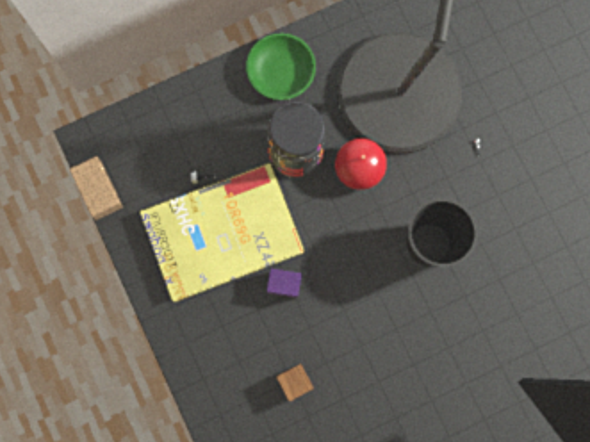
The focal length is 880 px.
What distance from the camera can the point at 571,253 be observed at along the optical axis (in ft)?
3.620

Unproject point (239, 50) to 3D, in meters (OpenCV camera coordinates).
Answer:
(-0.072, -0.221, 1.141)

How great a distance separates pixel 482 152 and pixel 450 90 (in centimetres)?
8.9

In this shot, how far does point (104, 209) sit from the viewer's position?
1.076 meters

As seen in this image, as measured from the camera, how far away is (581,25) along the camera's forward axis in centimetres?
115.4

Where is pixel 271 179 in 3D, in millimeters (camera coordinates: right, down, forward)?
(-29, -52, 1095)

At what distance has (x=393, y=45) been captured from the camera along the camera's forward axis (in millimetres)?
1126

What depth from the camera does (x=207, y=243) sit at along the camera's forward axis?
1080 millimetres

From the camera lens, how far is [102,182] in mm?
1082

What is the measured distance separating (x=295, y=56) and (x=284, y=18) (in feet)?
2.845

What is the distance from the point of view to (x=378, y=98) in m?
1.114

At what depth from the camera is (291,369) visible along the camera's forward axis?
3.420 feet
